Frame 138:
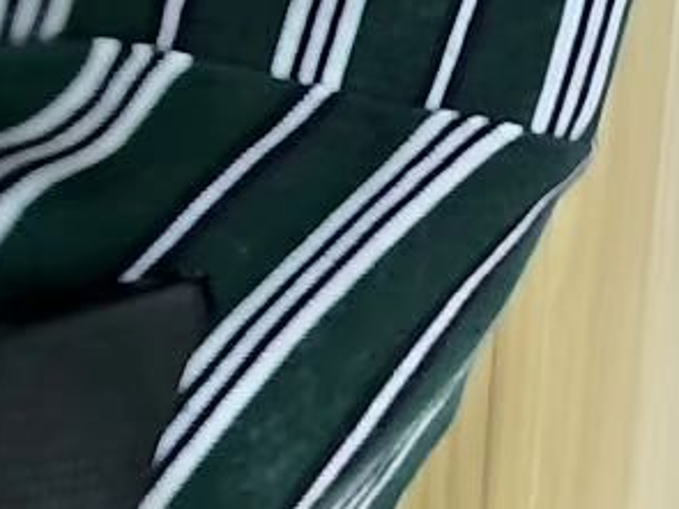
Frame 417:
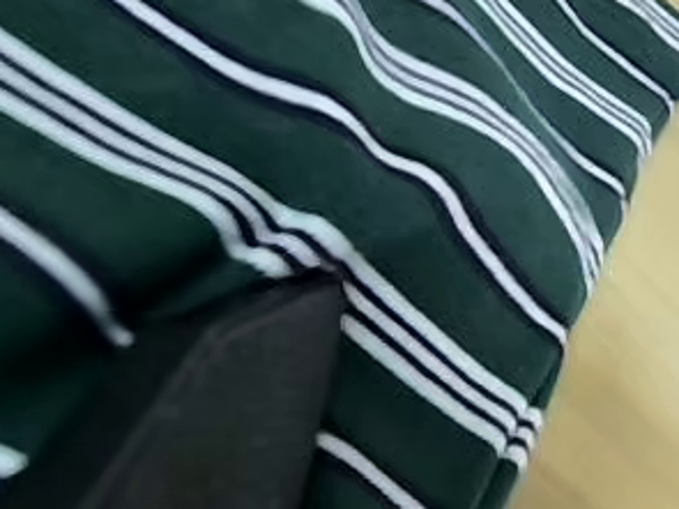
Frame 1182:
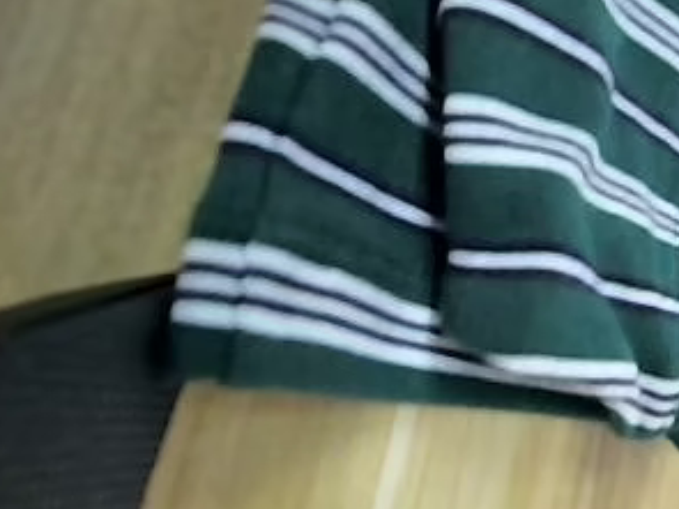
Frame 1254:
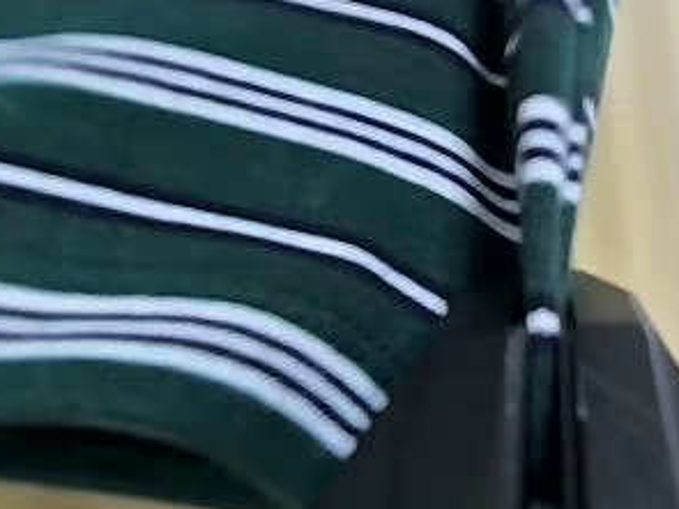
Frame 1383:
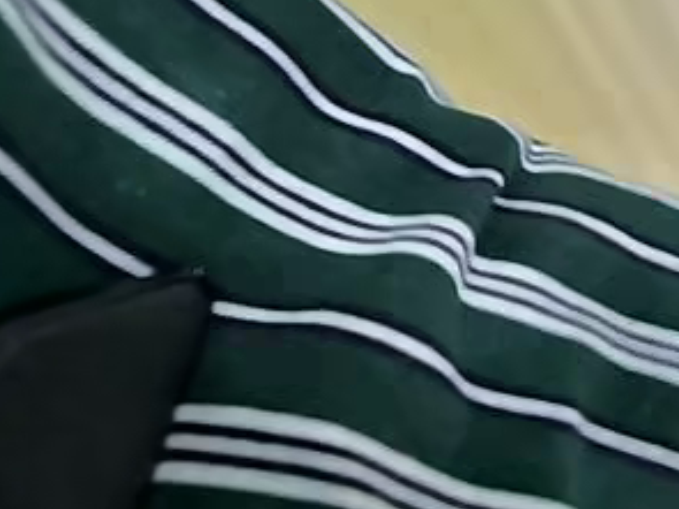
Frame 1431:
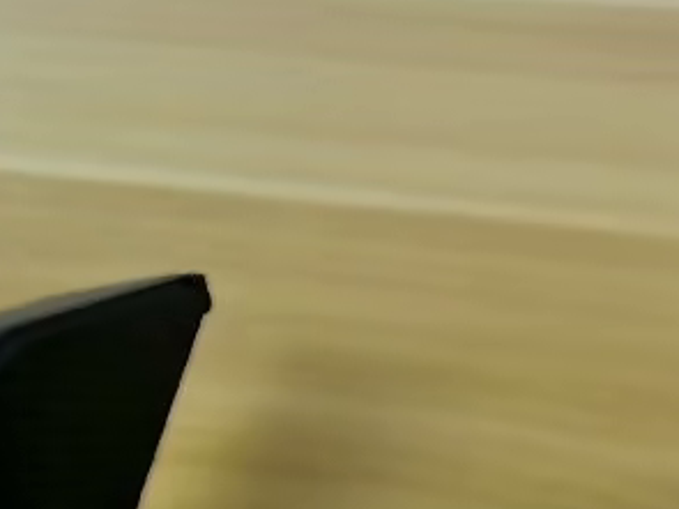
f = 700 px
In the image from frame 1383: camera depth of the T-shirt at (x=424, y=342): 11.1 cm
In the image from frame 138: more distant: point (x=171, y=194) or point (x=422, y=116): point (x=422, y=116)
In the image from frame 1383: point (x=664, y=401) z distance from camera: 14.0 cm
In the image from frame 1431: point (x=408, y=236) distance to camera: 15.0 cm
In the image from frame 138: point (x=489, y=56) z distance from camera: 14.6 cm
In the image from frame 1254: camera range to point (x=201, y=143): 12.1 cm
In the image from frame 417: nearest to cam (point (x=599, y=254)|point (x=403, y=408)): point (x=403, y=408)
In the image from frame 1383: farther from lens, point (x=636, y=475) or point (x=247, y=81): point (x=636, y=475)
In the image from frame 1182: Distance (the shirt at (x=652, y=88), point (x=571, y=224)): 4.8 cm
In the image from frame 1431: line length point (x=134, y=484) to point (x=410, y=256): 7.5 cm
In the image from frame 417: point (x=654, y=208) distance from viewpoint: 15.5 cm
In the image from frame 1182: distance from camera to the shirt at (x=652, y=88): 14.3 cm
